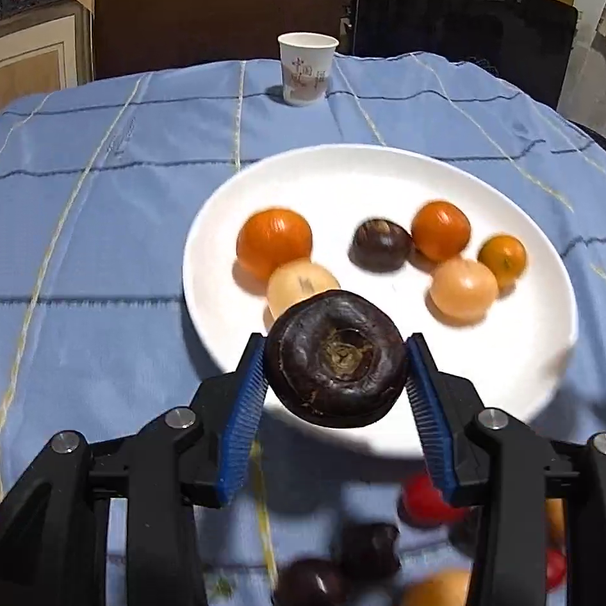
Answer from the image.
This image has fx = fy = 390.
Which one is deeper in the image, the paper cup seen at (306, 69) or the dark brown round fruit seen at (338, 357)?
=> paper cup
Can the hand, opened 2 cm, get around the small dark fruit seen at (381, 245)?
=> No
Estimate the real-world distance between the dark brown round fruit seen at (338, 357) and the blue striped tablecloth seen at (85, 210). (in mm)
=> 289
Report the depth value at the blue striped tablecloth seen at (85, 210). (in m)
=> 0.290
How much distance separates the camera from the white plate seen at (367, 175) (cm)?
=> 33.2
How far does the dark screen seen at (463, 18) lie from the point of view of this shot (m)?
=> 1.176
